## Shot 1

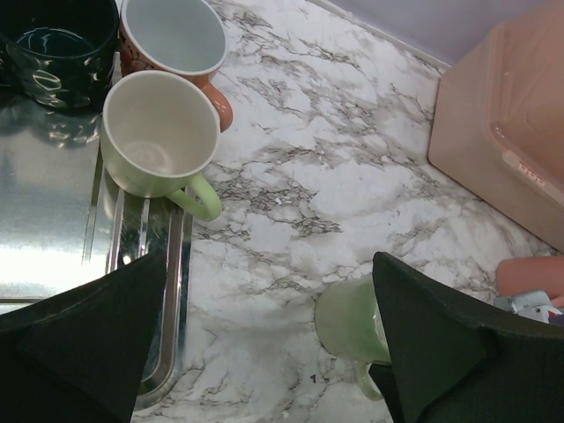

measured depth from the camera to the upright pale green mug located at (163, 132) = 12.9 in
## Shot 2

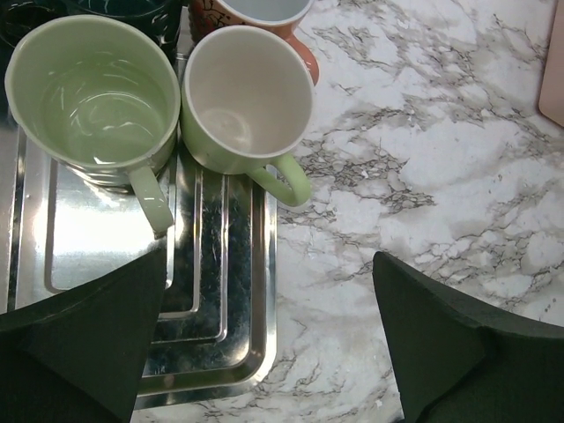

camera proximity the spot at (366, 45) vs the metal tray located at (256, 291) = the metal tray located at (256, 291)
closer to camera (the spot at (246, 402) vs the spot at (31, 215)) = the spot at (31, 215)
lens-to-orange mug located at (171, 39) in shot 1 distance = 11.4 in
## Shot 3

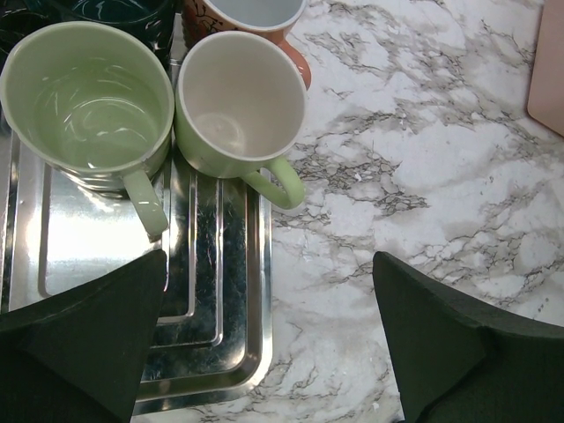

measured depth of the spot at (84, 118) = 10.6 in
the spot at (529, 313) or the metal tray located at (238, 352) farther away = the spot at (529, 313)
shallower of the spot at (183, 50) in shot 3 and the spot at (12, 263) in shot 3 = the spot at (12, 263) in shot 3
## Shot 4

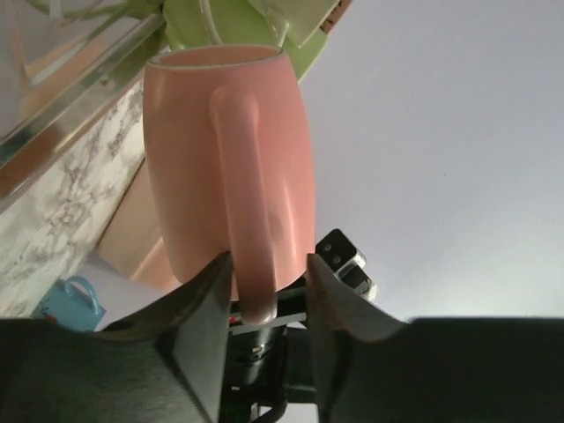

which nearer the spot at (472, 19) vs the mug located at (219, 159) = the mug located at (219, 159)
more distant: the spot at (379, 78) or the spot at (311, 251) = the spot at (379, 78)
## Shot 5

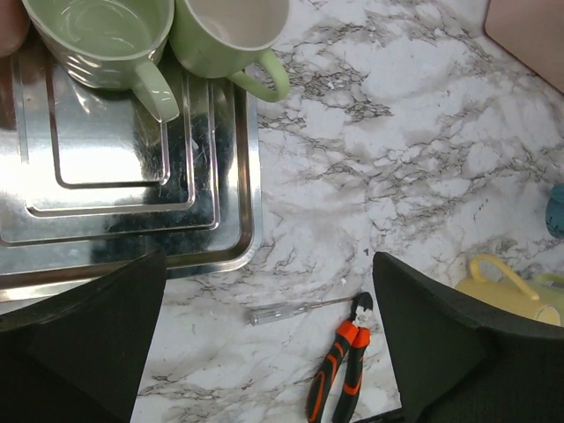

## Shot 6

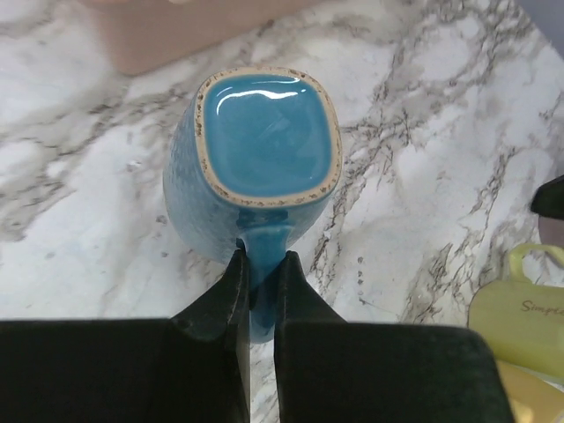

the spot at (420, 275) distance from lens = 12.5 in
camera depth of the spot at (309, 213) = 4.8 in
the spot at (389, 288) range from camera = 12.1 in
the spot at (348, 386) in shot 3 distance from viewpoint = 12.7 in
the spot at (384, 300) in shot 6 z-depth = 12.0 in
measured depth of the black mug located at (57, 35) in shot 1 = 12.2 in
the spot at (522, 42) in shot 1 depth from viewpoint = 17.7 in
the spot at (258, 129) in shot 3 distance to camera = 10.9 in
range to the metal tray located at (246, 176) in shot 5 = 13.5 in
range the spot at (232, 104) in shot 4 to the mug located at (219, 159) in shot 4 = 0.8 in
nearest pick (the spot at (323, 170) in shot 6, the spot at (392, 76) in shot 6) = the spot at (323, 170) in shot 6
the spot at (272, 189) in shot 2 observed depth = 10.5 in
